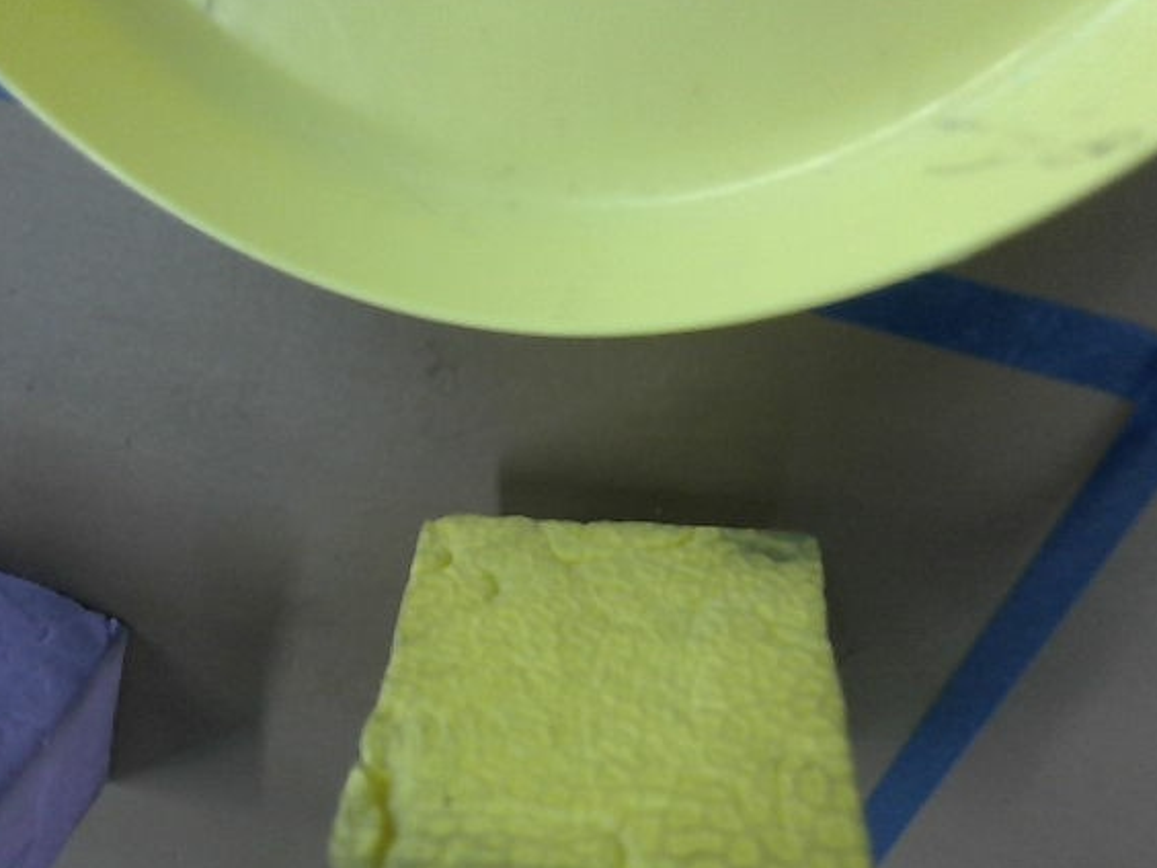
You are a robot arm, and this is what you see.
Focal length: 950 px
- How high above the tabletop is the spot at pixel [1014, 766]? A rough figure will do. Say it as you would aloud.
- zero millimetres
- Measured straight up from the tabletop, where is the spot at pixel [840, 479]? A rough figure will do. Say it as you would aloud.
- zero millimetres
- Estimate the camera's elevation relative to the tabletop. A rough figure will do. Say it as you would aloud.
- one hundred twenty-nine millimetres
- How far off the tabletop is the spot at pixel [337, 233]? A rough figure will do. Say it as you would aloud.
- sixteen millimetres
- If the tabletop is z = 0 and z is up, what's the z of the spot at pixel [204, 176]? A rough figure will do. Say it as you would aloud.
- eighteen millimetres
